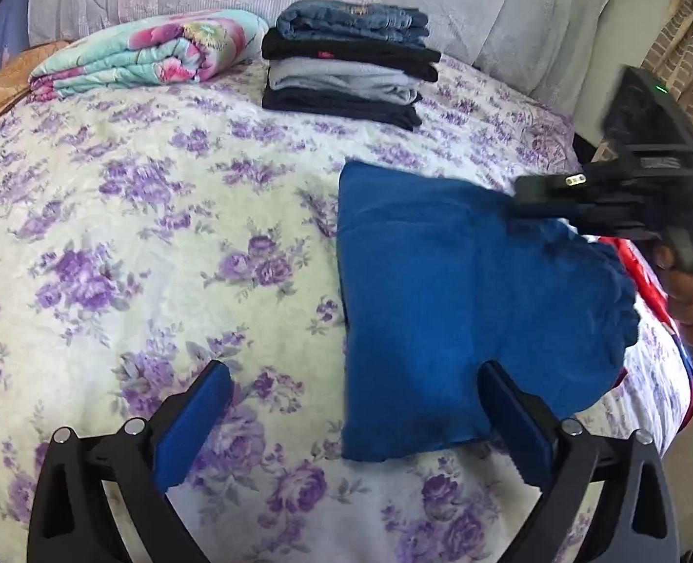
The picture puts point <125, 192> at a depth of 6.0 inches.
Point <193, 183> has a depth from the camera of 7.6 inches.
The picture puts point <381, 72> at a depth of 14.4 inches.
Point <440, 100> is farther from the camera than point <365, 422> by 21.2 inches.
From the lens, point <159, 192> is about 6.7 inches away.
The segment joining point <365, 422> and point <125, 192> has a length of 7.8 inches.
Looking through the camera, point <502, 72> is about 26.1 inches away.
